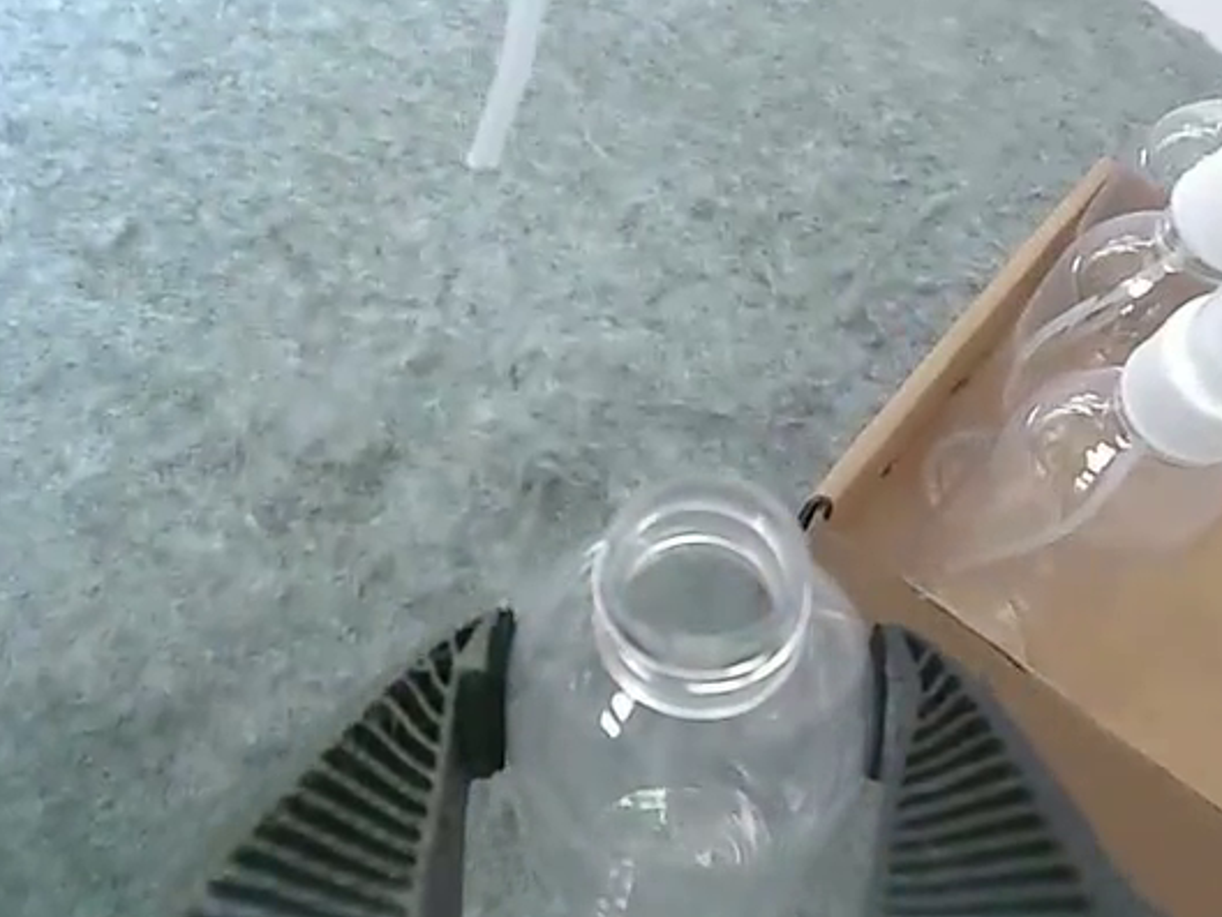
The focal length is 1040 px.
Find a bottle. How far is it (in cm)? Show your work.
Position in the image: (689, 689)
Opposite edges: (511, 733), (867, 733)
Size in the image = 867 - 511 = 356 px
Actual size ~ 4.3 cm
Depth = focal length * actual size / size in the image = 1040 * 4.3 / 356 = 12.6 cm
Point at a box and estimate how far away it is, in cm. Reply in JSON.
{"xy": [1209, 728], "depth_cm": 26.7}
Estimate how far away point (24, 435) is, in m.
0.257
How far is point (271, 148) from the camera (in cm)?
32.1
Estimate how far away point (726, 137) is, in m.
0.364
